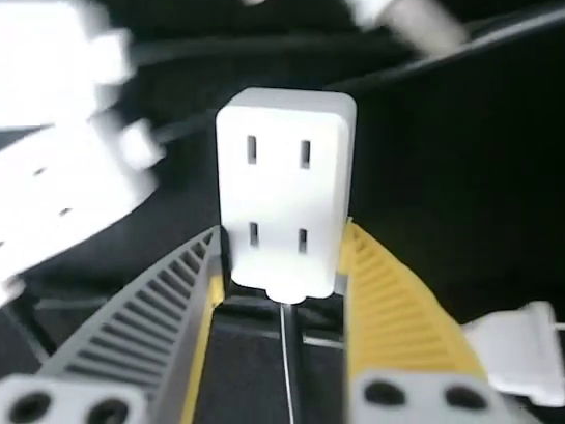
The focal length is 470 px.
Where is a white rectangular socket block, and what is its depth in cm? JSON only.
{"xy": [285, 141], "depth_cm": 10.3}
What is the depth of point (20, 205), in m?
0.12
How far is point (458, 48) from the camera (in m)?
0.11
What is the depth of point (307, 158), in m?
0.10
